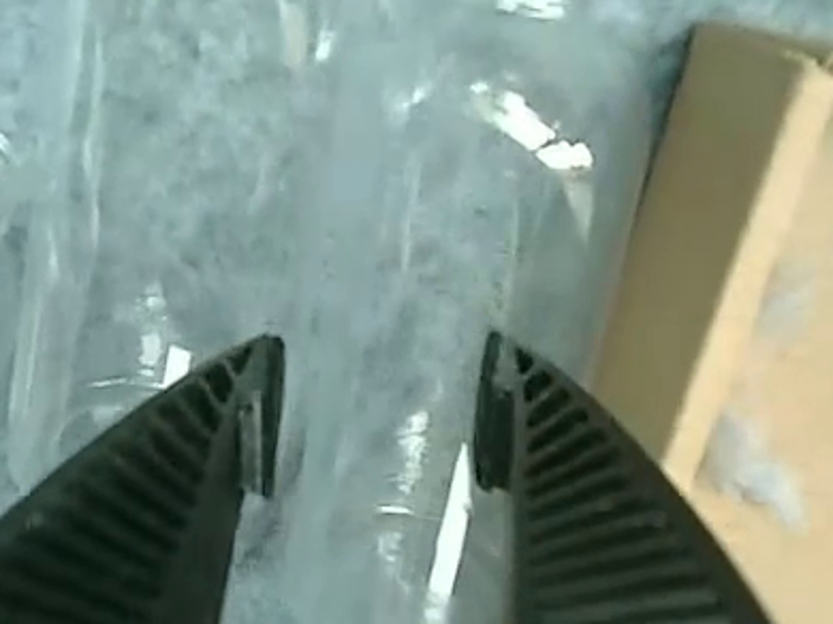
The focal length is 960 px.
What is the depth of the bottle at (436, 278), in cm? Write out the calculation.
Physical size: about 5.1 cm
Opposite edges: (315, 246), (600, 321)
Size in pixels = sqrt((600 - 315)^2 + (321 - 246)^2) = 295 px
Depth = focal length * physical size / size in pixels = 960 * 5.1 / 295 = 16.6 cm
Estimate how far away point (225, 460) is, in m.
0.108
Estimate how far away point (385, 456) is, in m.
0.173
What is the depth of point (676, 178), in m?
0.148
